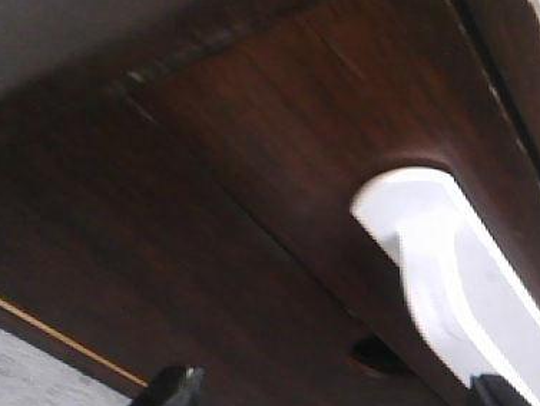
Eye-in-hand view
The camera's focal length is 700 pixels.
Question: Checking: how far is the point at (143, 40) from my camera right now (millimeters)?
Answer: The depth of the point at (143, 40) is 163 mm.

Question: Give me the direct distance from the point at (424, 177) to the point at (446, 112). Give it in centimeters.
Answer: A string stretched from the point at (424, 177) to the point at (446, 112) would measure 2.1 cm.

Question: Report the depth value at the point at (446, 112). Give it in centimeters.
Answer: Measured from the camera, the point at (446, 112) is 17.0 cm away.

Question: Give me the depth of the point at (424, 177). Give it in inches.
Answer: From the lens, the point at (424, 177) is about 7.2 in away.

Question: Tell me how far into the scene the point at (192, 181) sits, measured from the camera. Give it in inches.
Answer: The camera sees the point at (192, 181) at a depth of 7.8 in.

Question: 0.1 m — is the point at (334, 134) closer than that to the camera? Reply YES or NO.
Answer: NO

